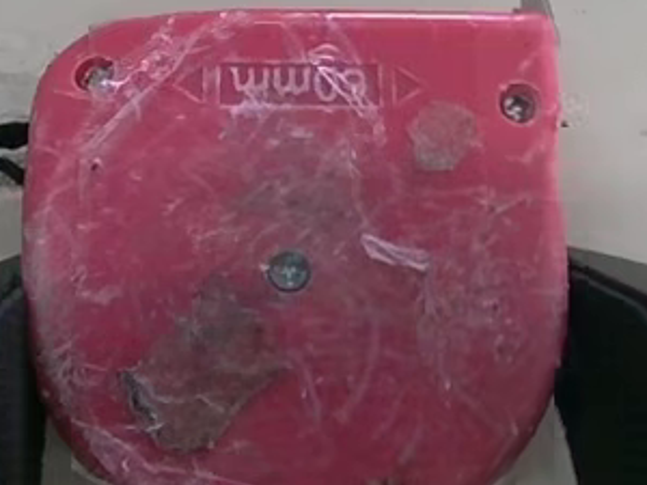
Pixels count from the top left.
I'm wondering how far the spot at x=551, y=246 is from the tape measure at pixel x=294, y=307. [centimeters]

about 2.7 centimeters

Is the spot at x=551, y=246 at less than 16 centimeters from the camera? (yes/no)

yes

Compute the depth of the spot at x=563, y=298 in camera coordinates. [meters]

about 0.090 meters

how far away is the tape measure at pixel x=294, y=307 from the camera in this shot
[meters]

about 0.084 meters

